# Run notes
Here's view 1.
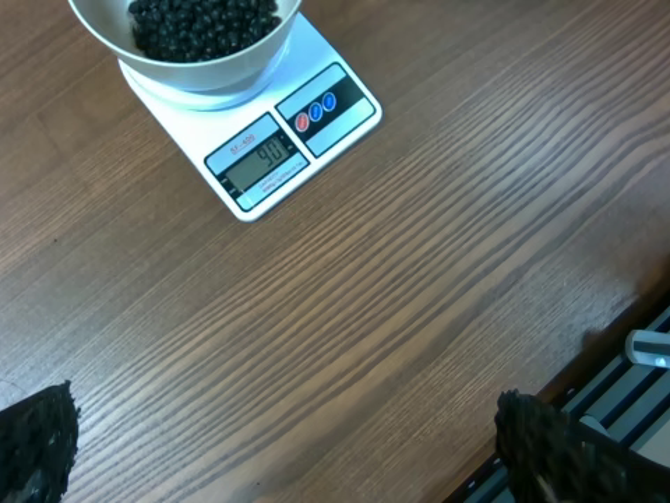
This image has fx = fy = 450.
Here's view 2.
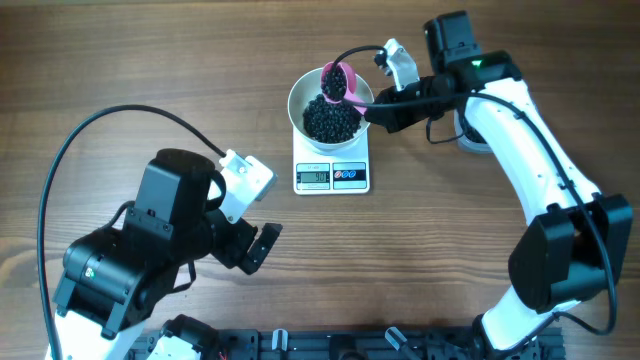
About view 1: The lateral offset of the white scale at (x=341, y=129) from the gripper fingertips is 0.036 meters to the right.
